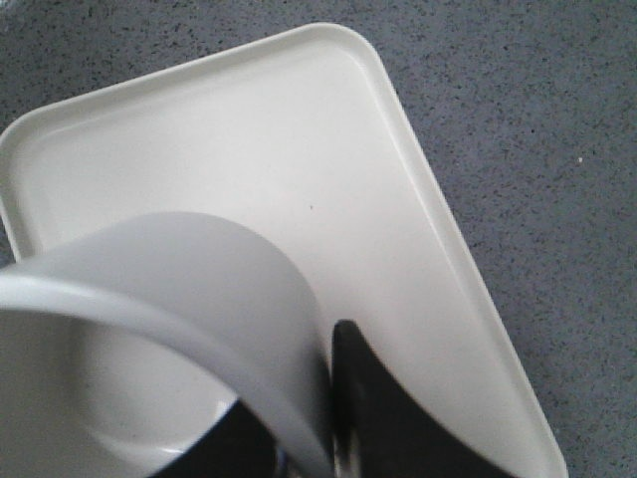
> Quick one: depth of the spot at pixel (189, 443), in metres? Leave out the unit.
0.145
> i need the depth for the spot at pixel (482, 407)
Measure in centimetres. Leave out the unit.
25.7
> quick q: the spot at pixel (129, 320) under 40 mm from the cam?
No
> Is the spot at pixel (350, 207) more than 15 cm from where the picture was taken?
Yes
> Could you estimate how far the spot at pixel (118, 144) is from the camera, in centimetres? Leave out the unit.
26.6
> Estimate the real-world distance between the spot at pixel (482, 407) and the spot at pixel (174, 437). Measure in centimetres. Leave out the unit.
17.3
